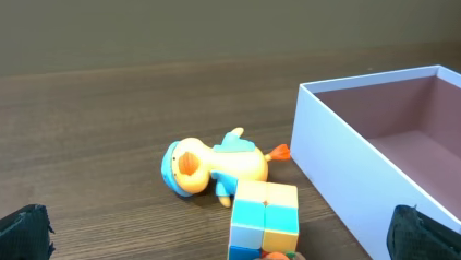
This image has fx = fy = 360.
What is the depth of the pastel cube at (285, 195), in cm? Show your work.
Real size ≈ 2.3 cm
Endpoints: (267, 193), (296, 197)
Size in pixels = sqrt((296 - 267)^2 + (197 - 193)^2) = 29 px
Depth = focal length * real size / size in pixels = 360 * 2.3 / 29 = 28.6 cm
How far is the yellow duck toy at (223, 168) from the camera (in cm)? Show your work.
Real size ≈ 12.3 cm
Endpoints: (164, 181), (289, 155)
Size in pixels = sqrt((289 - 164)^2 + (181 - 155)^2) = 128 px
Depth = focal length * real size / size in pixels = 360 * 12.3 / 128 = 34.6 cm
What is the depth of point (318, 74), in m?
0.600
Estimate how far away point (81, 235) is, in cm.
30.3
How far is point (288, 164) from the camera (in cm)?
38.9
